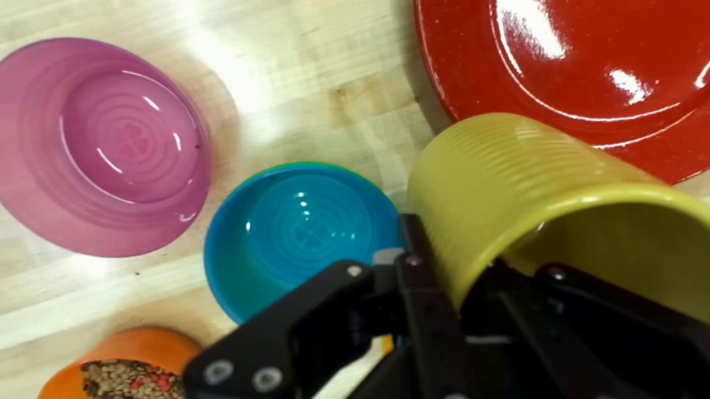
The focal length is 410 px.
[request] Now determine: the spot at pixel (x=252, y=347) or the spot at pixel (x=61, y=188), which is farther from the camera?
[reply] the spot at pixel (x=61, y=188)
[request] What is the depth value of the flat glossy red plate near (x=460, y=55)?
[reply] 240 millimeters
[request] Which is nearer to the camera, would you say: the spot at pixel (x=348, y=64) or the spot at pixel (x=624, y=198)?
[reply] the spot at pixel (x=624, y=198)
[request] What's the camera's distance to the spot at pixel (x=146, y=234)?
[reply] 245 millimeters
